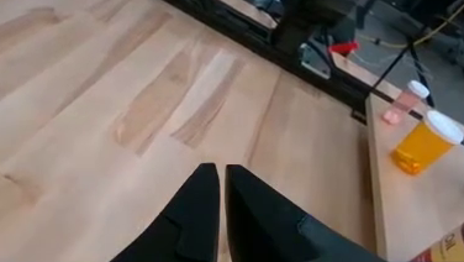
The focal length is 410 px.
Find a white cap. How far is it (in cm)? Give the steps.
Location: (442, 125)
Edges: (425, 114), (463, 139)
Apparent size = sqrt((463 - 425)**2 + (139 - 114)**2) = 45 px
True size ~ 4.6 cm
Distance = focal length * true size / apparent size = 410 * 4.6 / 45 = 41.9 cm
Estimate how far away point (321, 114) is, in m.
0.584
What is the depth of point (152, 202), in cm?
34.7
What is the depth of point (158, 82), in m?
0.484
